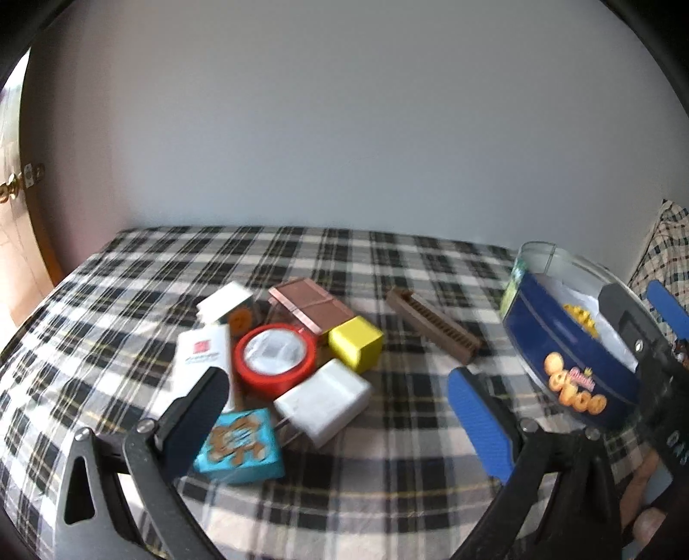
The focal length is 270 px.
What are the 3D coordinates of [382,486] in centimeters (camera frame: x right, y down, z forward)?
(2.6, 10.9, 11.9)

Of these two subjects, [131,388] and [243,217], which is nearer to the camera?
[131,388]

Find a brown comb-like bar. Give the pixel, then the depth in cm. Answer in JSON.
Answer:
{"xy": [433, 330], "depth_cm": 21.1}

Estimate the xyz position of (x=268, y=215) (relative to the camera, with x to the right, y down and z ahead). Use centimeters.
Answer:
(-11.0, -12.7, 39.9)

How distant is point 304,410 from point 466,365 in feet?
0.448

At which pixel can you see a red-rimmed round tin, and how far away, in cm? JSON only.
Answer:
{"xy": [276, 360], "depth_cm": 16.4}

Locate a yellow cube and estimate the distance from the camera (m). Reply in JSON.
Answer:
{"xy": [355, 345], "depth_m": 0.172}

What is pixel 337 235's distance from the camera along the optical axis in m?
0.382

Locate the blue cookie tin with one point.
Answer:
(564,366)

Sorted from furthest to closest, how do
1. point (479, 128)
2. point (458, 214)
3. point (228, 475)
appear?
point (458, 214), point (479, 128), point (228, 475)

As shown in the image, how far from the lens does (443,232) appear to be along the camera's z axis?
1.315ft

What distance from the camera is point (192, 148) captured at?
0.332 m

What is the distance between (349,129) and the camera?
0.320 meters

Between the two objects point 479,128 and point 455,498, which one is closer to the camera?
point 455,498

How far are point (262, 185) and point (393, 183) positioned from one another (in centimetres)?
19.9

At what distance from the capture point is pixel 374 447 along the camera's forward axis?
0.140 metres

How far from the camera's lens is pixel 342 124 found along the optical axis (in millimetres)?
315

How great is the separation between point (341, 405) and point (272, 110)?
379mm

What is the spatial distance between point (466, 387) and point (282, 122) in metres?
0.386

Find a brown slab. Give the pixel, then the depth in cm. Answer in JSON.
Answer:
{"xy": [310, 306], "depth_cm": 21.8}

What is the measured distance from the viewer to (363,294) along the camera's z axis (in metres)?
0.268

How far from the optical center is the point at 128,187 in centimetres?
36.2

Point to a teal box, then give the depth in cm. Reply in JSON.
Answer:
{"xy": [241, 448], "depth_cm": 10.7}
